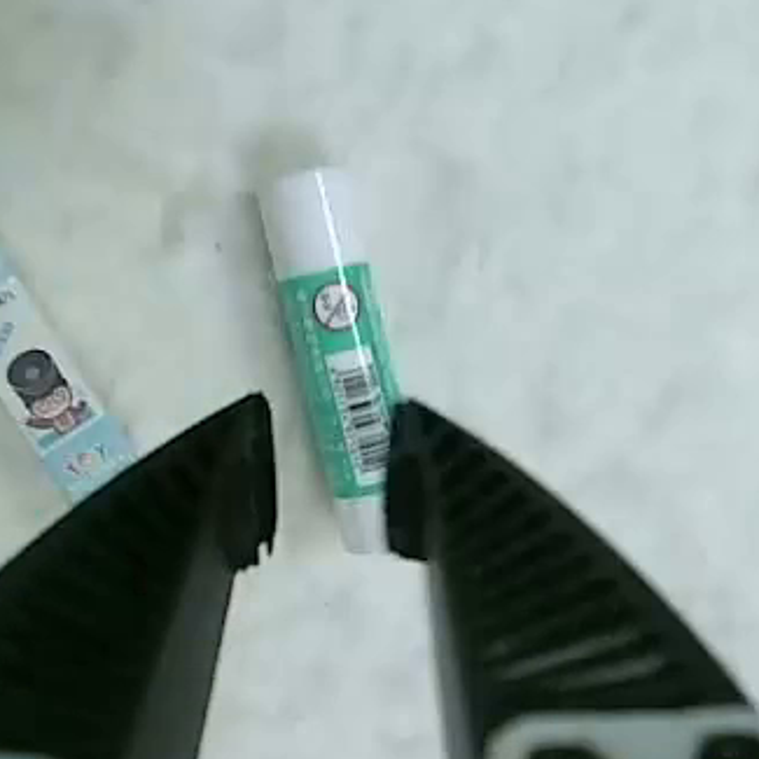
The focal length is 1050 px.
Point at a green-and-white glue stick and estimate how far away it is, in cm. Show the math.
Location: (335, 351)
Endpoints: (298, 370), (389, 349)
Apparent size = sqrt((389 - 298)**2 + (370 - 349)**2) = 93 px
Physical size ~ 2.1 cm
Depth = focal length * physical size / apparent size = 1050 * 2.1 / 93 = 23.7 cm
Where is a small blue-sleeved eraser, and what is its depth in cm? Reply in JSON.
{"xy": [33, 377], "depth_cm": 22.7}
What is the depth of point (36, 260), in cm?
23.1
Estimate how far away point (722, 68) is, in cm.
24.6
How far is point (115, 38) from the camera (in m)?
0.235
